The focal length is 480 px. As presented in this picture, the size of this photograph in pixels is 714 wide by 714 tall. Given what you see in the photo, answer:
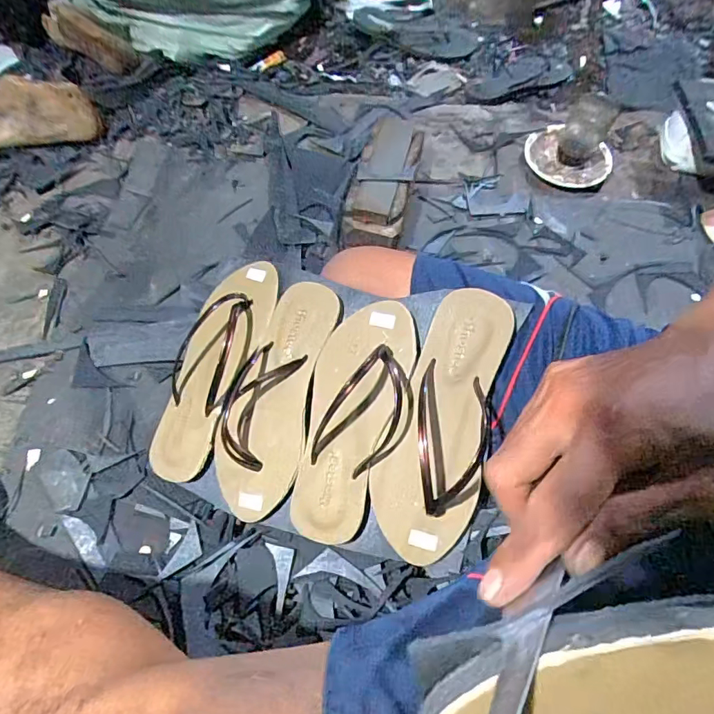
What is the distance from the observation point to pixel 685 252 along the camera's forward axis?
0.67 meters

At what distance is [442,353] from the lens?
44.9 cm

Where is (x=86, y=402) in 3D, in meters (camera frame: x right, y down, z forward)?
(-0.318, 0.053, 0.560)

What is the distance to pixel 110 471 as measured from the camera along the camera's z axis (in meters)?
0.52

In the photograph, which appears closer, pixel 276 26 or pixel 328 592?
pixel 328 592

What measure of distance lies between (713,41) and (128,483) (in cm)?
148.1

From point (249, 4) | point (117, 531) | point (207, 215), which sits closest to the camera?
point (117, 531)

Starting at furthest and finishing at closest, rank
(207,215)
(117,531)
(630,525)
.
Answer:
(207,215) → (117,531) → (630,525)

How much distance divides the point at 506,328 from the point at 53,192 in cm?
68.0

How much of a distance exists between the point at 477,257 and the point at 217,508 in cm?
47.4

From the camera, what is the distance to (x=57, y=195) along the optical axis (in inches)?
27.69

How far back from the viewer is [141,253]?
2.164 feet

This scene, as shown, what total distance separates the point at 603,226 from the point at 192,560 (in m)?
0.70

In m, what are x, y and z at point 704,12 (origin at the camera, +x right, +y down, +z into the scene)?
(0.815, -0.809, 1.116)

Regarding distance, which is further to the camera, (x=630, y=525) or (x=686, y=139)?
(x=686, y=139)

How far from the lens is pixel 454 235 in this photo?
69.7cm

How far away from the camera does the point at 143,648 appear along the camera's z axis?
0.29 meters

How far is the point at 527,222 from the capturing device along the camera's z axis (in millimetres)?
708

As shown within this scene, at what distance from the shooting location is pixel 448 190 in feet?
2.42

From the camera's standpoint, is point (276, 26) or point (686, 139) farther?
point (276, 26)

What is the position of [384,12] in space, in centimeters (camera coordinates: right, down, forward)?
(5.8, -71.6, 98.8)

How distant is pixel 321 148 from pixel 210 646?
2.257 ft

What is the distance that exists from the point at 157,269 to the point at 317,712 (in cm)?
57.5
